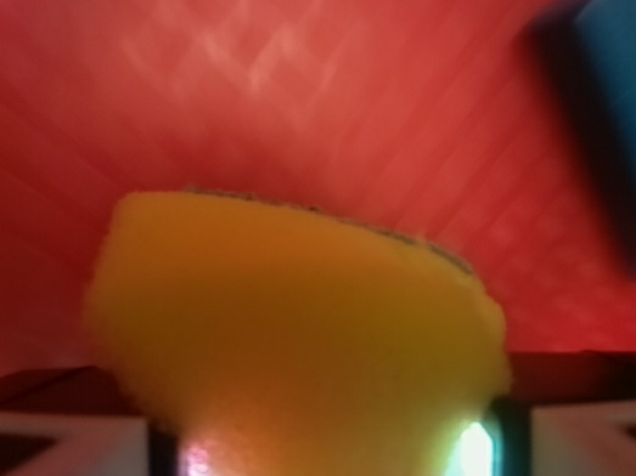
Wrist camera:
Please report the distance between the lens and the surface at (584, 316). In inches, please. 3.6
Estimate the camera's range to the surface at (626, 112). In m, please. 0.066
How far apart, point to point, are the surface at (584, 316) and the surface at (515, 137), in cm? 4.7
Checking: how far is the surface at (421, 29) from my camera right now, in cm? 7.0
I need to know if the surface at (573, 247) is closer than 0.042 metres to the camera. No
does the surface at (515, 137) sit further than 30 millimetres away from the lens Yes
